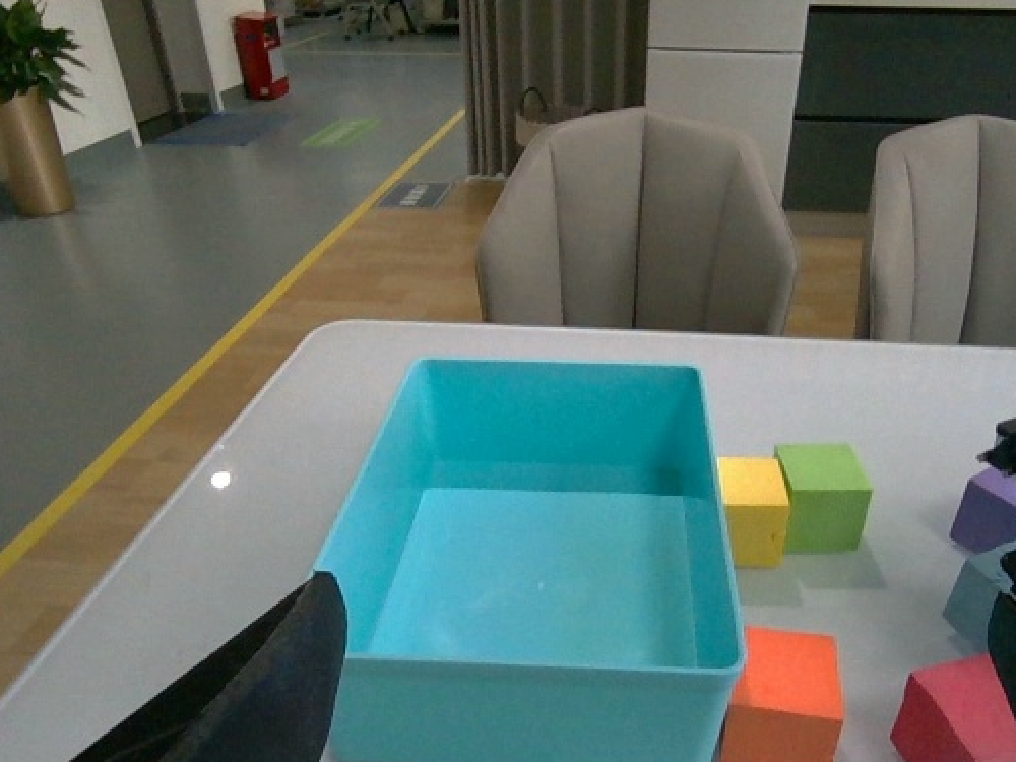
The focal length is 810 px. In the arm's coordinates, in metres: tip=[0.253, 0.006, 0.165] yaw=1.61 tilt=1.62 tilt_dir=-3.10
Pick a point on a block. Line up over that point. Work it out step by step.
Block: pixel (958, 738)
Going straight down, the gripper lands: below the picture
Gap right in the picture: about 0.187 m
Gap up in the picture: about 0.213 m
Picture right, in the arm's axes = (cos(yaw), sin(yaw)) = (cos(1.61), sin(1.61)) = (-0.039, 0.999)
Picture up, in the arm's axes = (-sin(yaw), cos(yaw)) = (-0.999, -0.039)
Move = gap right * picture right + gap up * picture up = 0.187 * (-0.039, 0.999) + 0.213 * (-0.999, -0.039) = (-0.220, 0.179) m
Target = tip + move = (0.253, 0.006) + (-0.220, 0.179) = (0.033, 0.185) m
Length of the move = sqrt((-0.220)^2 + 0.179^2) = 0.284 m
Lined up already (within 0.02 m)? 0.284 >= 0.02, so no
